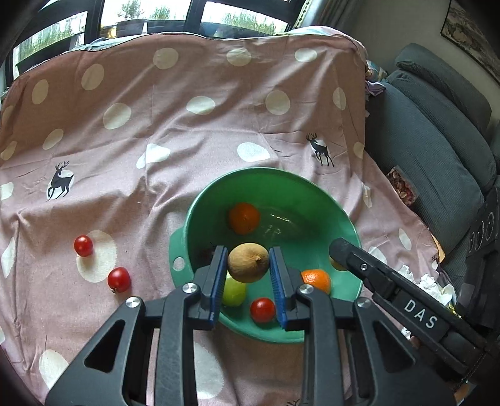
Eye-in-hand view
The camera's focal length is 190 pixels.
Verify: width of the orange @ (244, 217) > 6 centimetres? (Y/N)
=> N
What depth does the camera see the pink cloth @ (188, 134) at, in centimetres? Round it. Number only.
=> 36
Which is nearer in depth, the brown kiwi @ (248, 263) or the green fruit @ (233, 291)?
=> brown kiwi
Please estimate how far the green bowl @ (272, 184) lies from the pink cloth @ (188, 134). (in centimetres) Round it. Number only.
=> 22
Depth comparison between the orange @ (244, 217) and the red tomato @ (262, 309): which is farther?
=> orange
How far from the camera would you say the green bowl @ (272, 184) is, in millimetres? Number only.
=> 260
